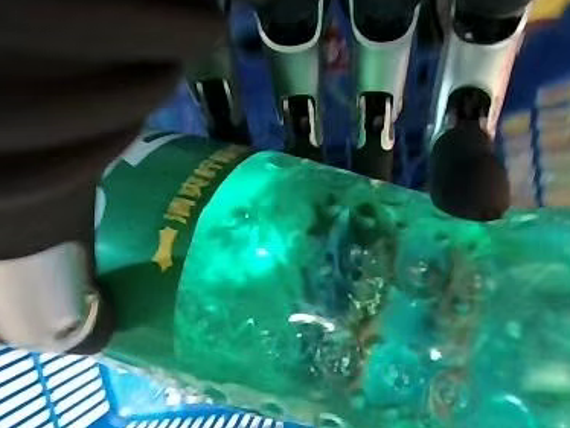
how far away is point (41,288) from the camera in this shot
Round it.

Roughly 0.07 metres from the viewpoint.

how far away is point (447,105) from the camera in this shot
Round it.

Roughly 0.12 metres from the viewpoint.

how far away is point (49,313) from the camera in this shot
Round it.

Roughly 0.08 metres from the viewpoint.

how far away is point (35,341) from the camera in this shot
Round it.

Roughly 0.08 metres from the viewpoint.

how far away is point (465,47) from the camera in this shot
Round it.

Roughly 0.11 metres from the viewpoint.

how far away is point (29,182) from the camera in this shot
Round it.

Roughly 0.06 metres from the viewpoint.

